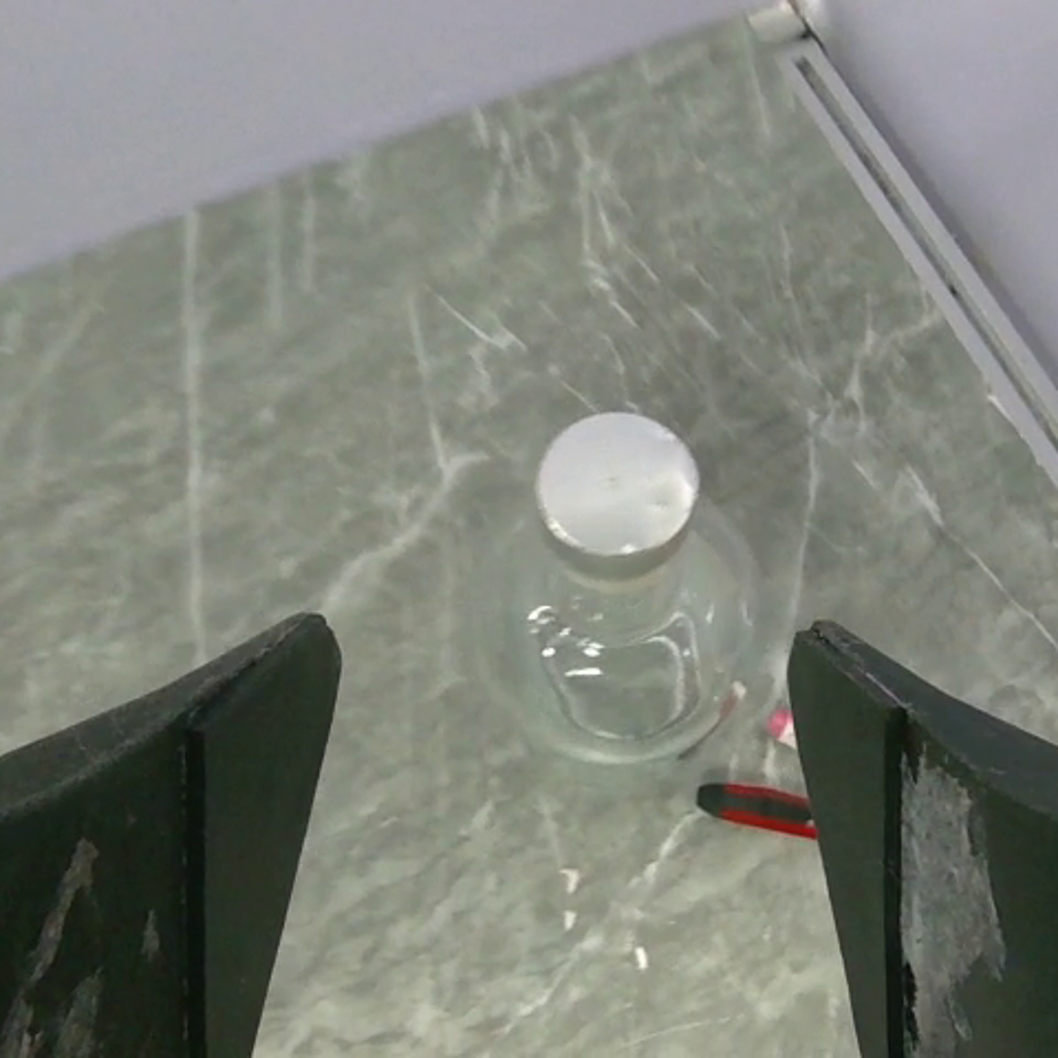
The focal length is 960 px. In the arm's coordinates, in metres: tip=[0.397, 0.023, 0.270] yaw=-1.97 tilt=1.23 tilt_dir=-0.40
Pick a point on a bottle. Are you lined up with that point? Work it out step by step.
Bottle: at (624, 600)
Spot straight below the gripper: (603, 794)
Offset right in the picture ≈ 0.009 m
Offset up in the picture ≈ 0.027 m
Picture right, in the arm's axes = (cos(yaw), sin(yaw)) = (cos(-1.97), sin(-1.97)) = (-0.389, -0.921)
Picture up, in the arm's axes = (-sin(yaw), cos(yaw)) = (0.921, -0.389)
Move = offset right * picture right + offset up * picture up = 0.009 * (-0.389, -0.921) + 0.027 * (0.921, -0.389) = (0.021, -0.019) m
New position = tip + move = (0.397, 0.023) + (0.021, -0.019) = (0.418, 0.004) m
Distance to move = sqrt(0.021^2 + (-0.019)^2) = 0.028 m
Lined up (within 0.02 m)? 0.028 >= 0.02, so no
